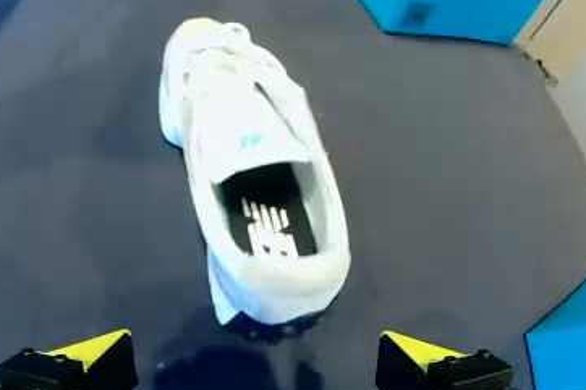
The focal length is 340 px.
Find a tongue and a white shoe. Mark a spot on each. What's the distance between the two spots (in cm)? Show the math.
Tongue: pixel (246, 138), depth: about 19.7 cm
White shoe: pixel (232, 107), depth: about 20.6 cm
Gap in the image plane: about 2.4 cm
Depth gap = 20.6 - 19.7 = 0.9 cm
Total distance = sqrt(gap in the image plane^2 + depth gap^2) = sqrt(2.4^2 + 0.9^2) = 2.6 cm
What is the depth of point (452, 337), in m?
0.257
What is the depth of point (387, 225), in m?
0.291
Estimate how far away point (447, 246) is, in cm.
28.9
